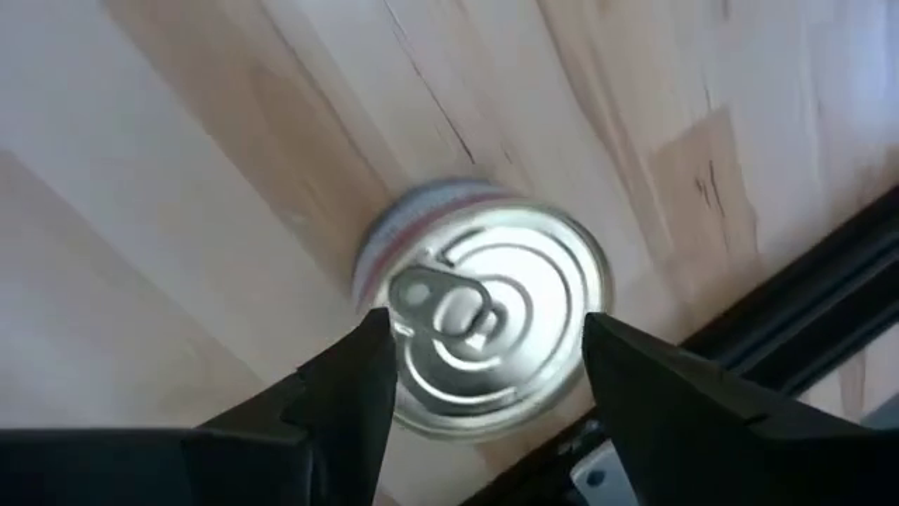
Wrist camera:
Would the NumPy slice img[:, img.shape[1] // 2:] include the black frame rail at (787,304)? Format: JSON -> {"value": "yes"}
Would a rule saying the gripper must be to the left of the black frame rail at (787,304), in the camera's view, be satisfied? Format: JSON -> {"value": "yes"}
